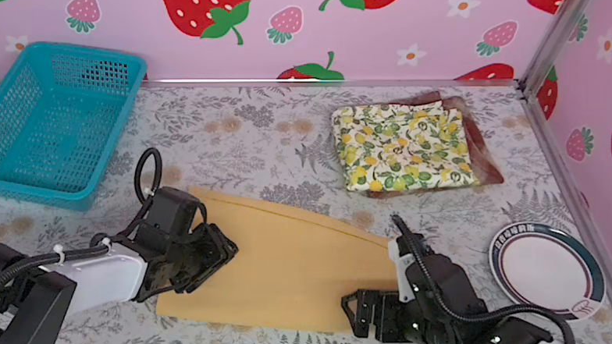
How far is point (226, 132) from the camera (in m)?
1.160
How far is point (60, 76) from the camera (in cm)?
119.8
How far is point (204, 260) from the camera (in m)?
0.855
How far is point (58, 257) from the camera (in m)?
0.547
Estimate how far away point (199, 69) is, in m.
1.230
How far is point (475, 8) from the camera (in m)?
1.138
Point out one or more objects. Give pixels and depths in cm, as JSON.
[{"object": "red plaid skirt", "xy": [485, 170], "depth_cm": 107.6}, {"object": "teal plastic basket", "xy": [49, 133], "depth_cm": 115.8}]
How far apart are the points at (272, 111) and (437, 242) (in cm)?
41.3
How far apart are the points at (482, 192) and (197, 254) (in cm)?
57.5
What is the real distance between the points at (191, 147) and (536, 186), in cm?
66.3
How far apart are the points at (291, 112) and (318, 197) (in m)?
0.218
